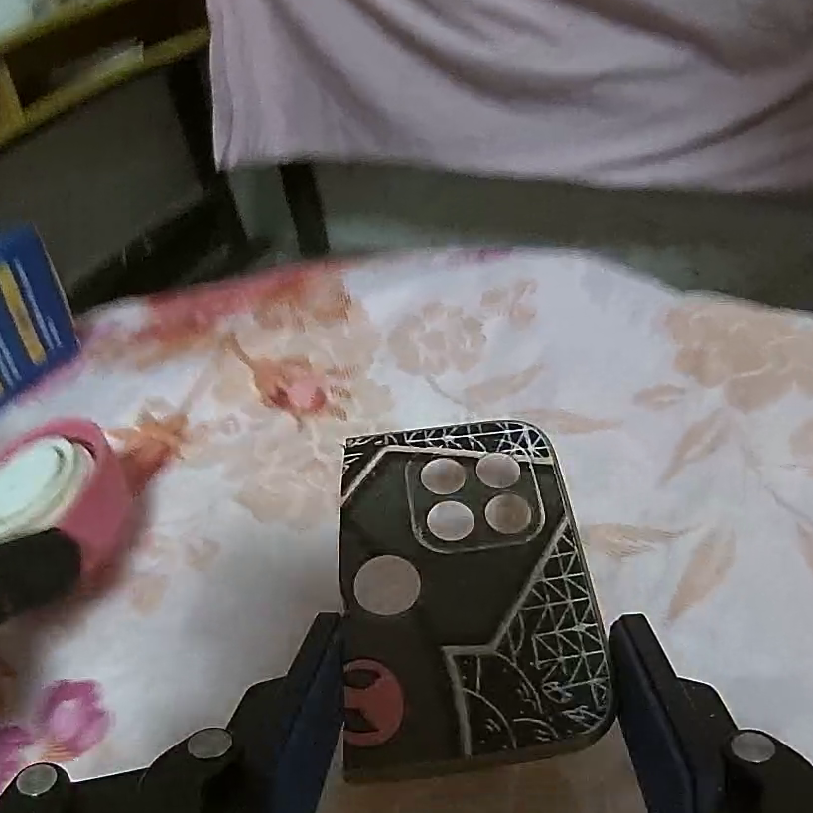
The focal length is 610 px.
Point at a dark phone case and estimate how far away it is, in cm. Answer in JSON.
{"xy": [491, 666], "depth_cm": 10.5}
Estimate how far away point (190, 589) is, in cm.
15.2
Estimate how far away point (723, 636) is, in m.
0.13
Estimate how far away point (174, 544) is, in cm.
16.3
